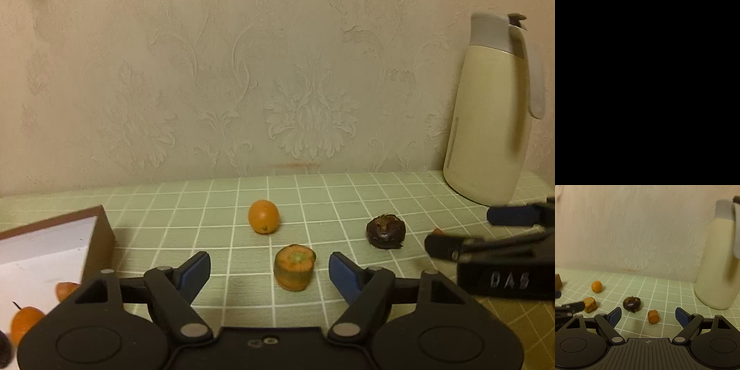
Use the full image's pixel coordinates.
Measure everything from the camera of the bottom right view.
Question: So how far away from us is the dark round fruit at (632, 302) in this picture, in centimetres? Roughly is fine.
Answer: 22 cm

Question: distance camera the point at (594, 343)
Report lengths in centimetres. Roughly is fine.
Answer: 5 cm

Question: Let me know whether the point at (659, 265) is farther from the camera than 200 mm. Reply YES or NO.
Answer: YES

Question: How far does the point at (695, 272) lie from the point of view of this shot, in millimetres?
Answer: 338 mm

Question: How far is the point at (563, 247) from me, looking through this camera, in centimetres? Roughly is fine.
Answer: 41 cm

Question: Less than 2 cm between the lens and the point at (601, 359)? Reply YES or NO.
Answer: NO

